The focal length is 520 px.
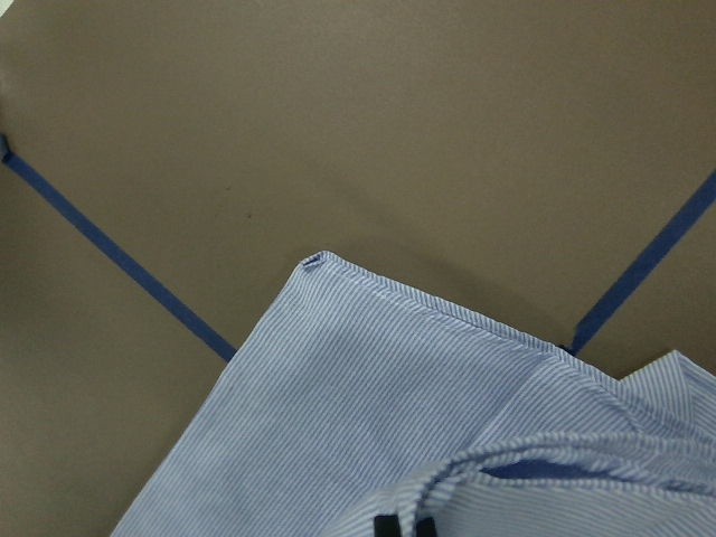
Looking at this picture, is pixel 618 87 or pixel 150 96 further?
pixel 150 96

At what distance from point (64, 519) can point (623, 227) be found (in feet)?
1.272

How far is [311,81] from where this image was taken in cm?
29.7

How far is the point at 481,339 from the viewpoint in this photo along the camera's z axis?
0.275 meters

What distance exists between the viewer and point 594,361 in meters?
0.268

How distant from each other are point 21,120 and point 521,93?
1.030 feet

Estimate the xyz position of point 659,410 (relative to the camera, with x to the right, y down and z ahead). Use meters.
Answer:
(0.146, 0.070, 0.251)

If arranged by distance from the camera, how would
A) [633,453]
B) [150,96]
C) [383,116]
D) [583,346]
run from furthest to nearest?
[150,96]
[383,116]
[583,346]
[633,453]

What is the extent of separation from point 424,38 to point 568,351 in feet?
0.606

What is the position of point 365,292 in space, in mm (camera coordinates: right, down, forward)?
(3, 14, 288)

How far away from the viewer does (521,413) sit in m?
0.271

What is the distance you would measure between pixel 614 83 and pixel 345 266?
0.168m

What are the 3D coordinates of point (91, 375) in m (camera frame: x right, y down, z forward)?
(-0.173, 0.070, 0.334)

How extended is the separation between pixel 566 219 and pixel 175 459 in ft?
0.880

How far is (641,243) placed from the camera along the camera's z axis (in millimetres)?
263

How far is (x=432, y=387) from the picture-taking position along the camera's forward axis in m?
0.282

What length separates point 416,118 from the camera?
0.285 metres

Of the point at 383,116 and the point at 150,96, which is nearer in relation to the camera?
the point at 383,116

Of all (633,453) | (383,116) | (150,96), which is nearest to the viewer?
(633,453)

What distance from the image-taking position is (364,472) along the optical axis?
293 millimetres

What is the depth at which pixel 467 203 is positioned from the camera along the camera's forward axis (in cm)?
28.0

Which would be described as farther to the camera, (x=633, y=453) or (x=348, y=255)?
(x=348, y=255)

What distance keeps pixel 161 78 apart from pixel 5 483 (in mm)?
292
